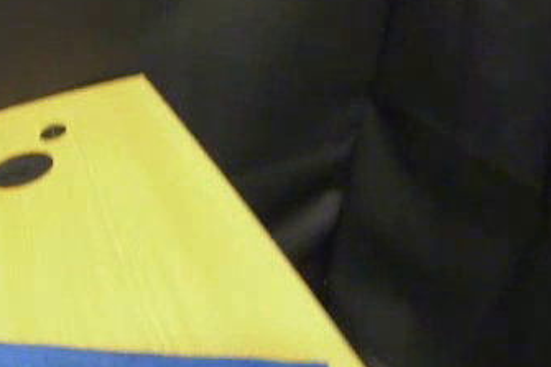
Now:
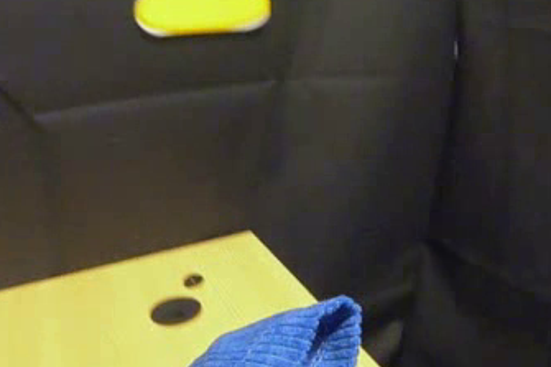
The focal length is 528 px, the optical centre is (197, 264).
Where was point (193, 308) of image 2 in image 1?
[42, 165]
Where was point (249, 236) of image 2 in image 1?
[138, 78]
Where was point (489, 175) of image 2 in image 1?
[445, 21]
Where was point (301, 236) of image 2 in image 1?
[205, 79]
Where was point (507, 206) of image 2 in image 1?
[467, 60]
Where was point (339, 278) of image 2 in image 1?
[250, 133]
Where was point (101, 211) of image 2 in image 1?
out of view
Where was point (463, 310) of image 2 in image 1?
[408, 186]
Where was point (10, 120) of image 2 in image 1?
out of view
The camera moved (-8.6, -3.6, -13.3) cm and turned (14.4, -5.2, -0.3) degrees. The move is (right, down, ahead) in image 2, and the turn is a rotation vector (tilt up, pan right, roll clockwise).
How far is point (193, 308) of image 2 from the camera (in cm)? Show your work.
Same point in image 1: (42, 165)
Lens distortion: too large to triangulate
Depth ≈ 58.2 cm
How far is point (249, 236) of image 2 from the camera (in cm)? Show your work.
Same point in image 1: (138, 78)
Lens distortion: too large to triangulate
Depth ≈ 73.8 cm
